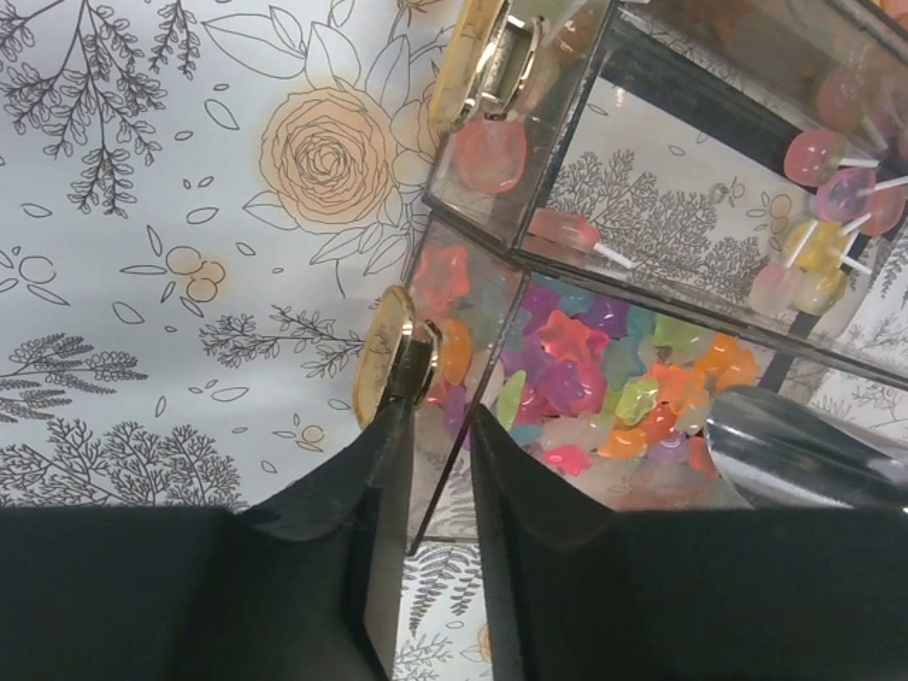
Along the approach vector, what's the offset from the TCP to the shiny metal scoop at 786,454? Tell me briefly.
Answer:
The approach-axis offset between the TCP and the shiny metal scoop at 786,454 is 0.018 m.
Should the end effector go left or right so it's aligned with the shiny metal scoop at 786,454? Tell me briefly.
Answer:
The shiny metal scoop at 786,454 is positioned to the gripper's right.
